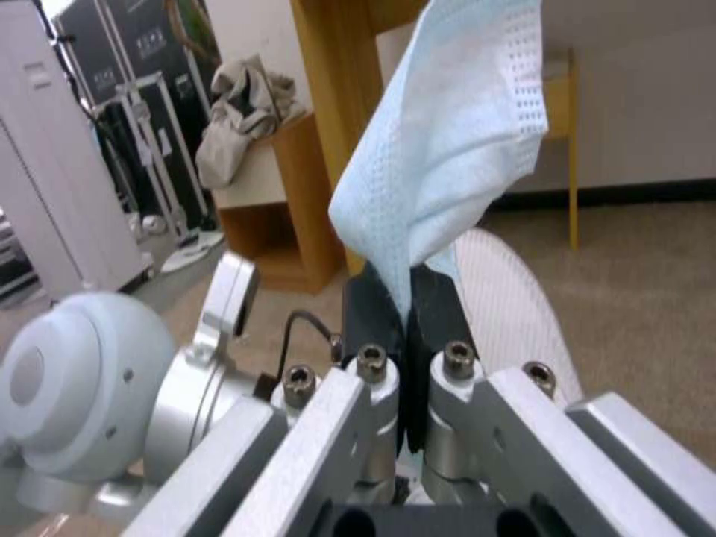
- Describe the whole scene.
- A metal gripper with dark fingertips reaches in from the bottom, holding up a light blue item that looks like a disposable face mask. On the left is a rounded white and silver mechanical part. Behind are wooden furniture with a crumpled beige-grey cloth item on top, dark cases and a tall pale cabinet.
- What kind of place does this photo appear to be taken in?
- It looks like an indoor room with a brownish floor, some wooden furniture and equipment.
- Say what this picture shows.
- It shows a robotic gripper pinching a pale blue item like a face mask in a room with furniture and equipment.
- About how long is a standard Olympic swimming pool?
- A standard Olympic swimming pool is 50 metres long.
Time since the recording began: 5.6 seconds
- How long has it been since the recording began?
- It has been 5.6 seconds since the recording began.
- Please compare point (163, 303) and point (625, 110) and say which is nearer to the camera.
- point (625, 110)
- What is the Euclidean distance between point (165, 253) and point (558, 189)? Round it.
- about 87 inches
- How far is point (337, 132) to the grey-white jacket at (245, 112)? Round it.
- about 12 inches
